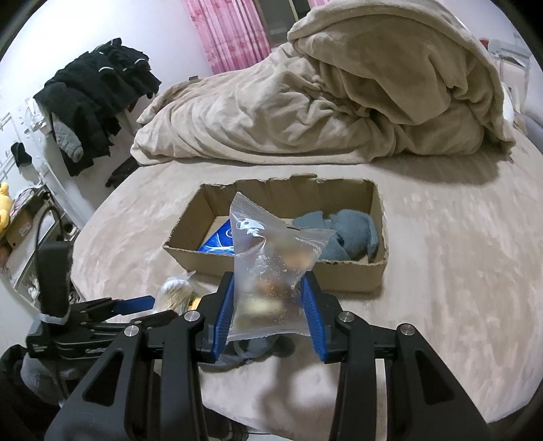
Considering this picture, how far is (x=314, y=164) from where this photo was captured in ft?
1.354

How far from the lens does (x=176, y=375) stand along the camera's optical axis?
0.045 meters

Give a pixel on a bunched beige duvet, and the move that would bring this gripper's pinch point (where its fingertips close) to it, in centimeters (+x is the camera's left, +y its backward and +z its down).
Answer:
[339,102], offset (-14.6, -23.2, -28.4)

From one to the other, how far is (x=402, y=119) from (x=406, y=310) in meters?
0.334

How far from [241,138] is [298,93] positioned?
0.545 ft

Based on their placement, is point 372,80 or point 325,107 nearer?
point 372,80

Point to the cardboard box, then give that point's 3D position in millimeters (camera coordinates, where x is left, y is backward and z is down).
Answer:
(339, 275), at (-68, -186, 50)

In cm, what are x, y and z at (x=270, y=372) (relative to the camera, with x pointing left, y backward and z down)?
(-0.3, -17.9, 15.9)

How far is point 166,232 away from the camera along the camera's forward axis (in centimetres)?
37.2

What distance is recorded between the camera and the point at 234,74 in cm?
66.2

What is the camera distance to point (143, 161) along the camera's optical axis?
2.427 ft

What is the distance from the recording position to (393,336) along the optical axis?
0.065 m

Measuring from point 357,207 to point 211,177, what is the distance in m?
0.349

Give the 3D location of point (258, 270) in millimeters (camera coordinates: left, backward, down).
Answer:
(6, -126, 30)

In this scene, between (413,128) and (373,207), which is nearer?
(373,207)

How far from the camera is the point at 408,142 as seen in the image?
329 mm

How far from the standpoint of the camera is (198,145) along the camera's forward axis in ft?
1.749

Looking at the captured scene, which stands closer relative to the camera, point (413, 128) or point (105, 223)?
point (413, 128)

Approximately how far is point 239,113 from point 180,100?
359 mm

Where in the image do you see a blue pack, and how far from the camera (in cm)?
(217, 241), 28.2 cm

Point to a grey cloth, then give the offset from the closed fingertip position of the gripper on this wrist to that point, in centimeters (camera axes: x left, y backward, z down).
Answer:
(346, 234), offset (-8.5, -8.9, -2.3)
